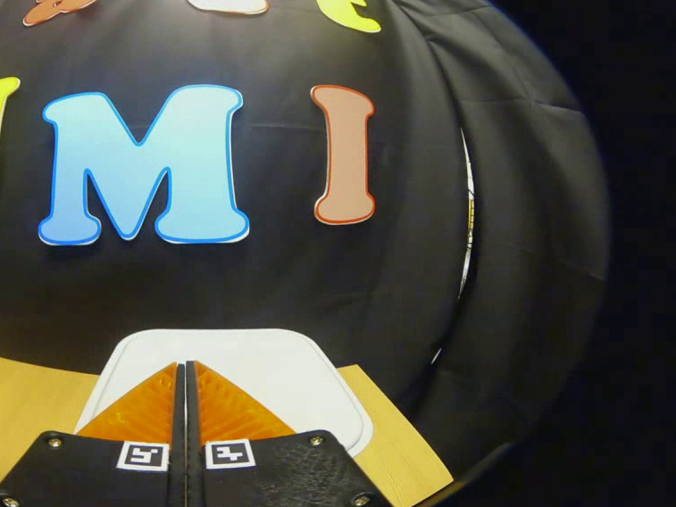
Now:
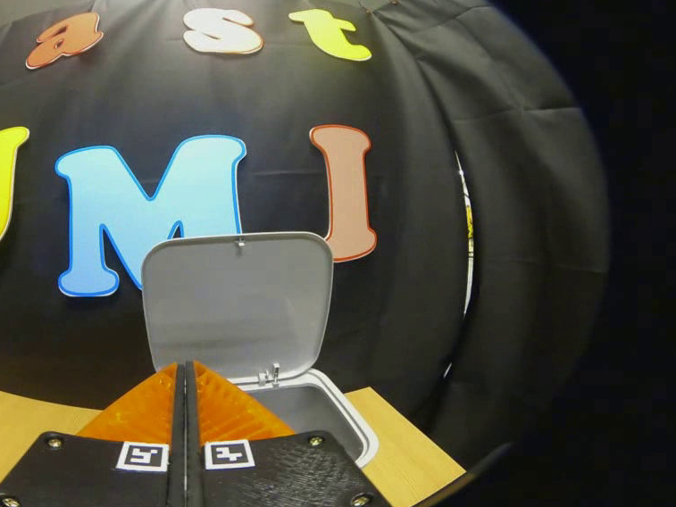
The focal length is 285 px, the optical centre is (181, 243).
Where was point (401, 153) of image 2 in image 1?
[406, 123]
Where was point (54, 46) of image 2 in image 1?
[53, 5]
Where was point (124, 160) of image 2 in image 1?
[114, 106]
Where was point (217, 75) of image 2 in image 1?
[218, 32]
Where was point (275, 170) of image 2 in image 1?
[272, 123]
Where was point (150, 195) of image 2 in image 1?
[139, 141]
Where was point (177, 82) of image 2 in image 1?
[176, 35]
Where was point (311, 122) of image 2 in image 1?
[313, 81]
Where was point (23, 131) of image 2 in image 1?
[14, 81]
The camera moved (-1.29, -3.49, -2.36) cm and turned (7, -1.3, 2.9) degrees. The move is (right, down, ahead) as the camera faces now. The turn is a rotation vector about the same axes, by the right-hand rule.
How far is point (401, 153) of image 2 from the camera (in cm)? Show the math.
Same point in image 1: (406, 123)
Lens distortion: too large to triangulate
Depth by eye ≈ 45.4 cm
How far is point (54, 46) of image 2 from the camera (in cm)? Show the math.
Same point in image 1: (53, 5)
Lens distortion: too large to triangulate
Depth by eye ≈ 49.8 cm
